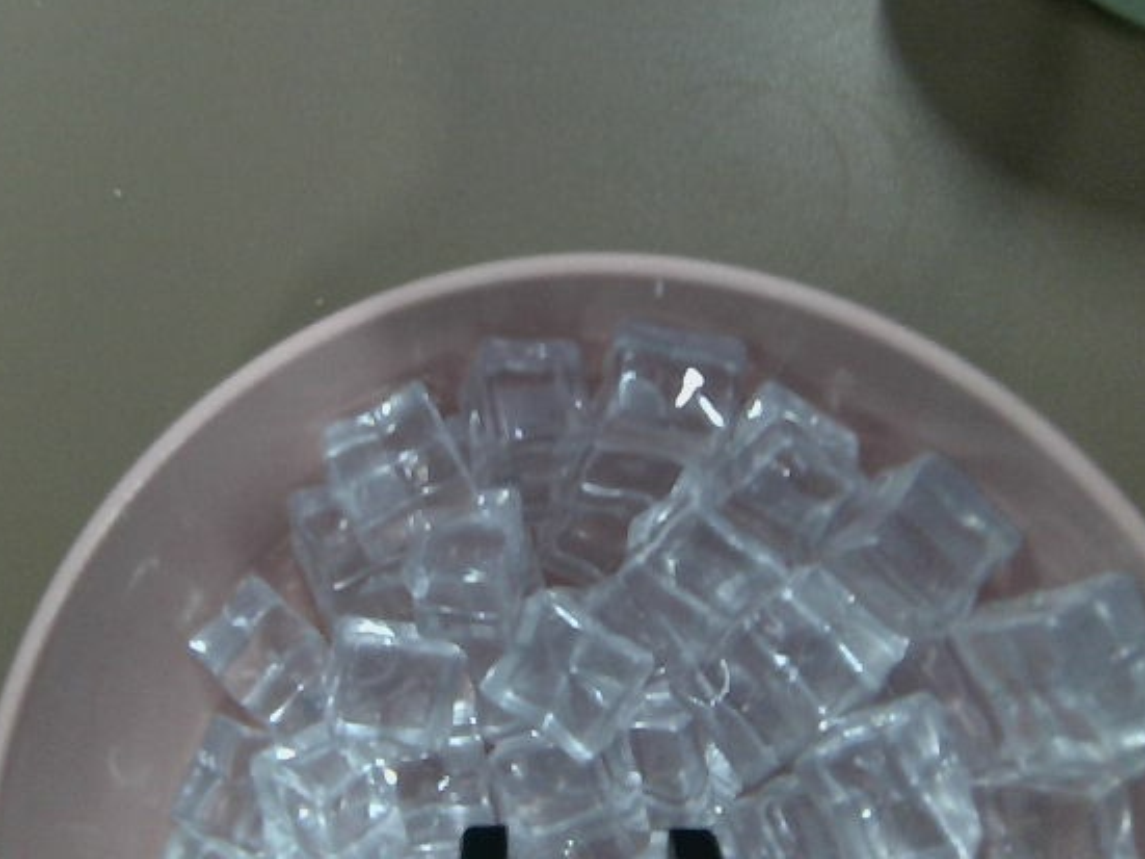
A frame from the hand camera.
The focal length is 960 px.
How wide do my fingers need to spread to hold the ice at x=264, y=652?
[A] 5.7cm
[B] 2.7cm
[B]
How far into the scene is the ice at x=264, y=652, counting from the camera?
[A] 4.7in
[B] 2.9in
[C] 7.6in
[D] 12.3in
[C]
